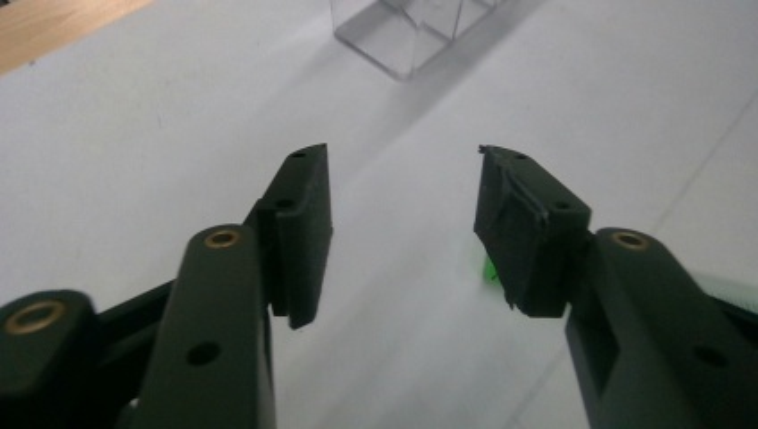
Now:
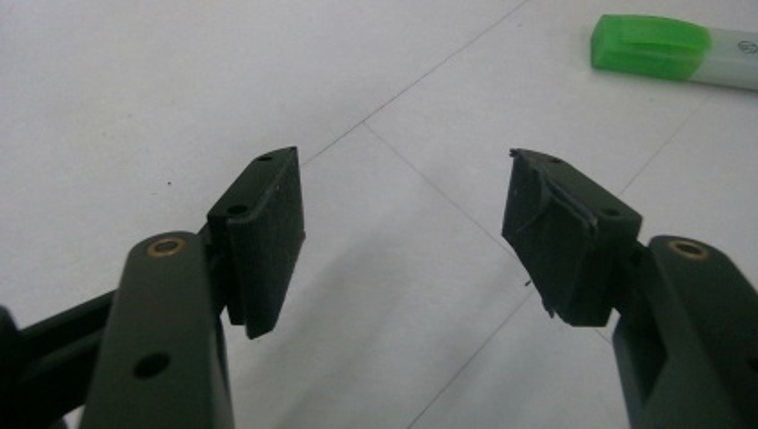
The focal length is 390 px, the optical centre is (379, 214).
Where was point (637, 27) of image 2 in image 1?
out of view
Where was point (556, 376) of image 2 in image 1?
out of view
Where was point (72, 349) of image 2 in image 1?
on the gripper
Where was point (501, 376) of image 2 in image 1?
out of view
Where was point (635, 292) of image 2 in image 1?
on the gripper
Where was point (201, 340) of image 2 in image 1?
on the gripper
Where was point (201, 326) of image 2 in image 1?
on the gripper
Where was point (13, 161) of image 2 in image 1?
out of view
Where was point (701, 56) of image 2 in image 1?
out of view
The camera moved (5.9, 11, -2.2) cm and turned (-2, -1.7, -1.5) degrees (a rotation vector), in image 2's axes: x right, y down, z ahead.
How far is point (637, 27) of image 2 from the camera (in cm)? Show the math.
Same point in image 1: out of view, so can't triangulate
Depth by eye ~ 16.3 cm
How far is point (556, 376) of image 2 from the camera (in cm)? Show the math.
Same point in image 1: out of view, so can't triangulate
Depth by eye ~ 12.0 cm
